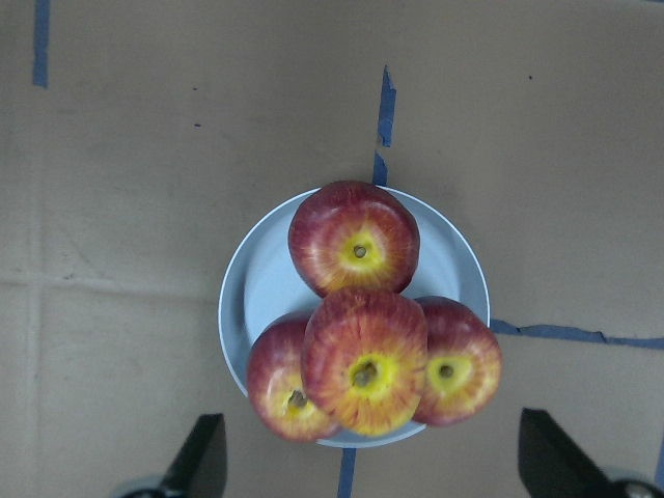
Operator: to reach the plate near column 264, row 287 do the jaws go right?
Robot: Nope
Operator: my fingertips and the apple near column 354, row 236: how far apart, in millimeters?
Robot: Approximately 124 mm
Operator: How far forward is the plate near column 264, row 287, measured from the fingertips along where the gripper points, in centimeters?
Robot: Approximately 17.7 cm
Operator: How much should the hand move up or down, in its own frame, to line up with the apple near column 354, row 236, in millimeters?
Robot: 55 mm up
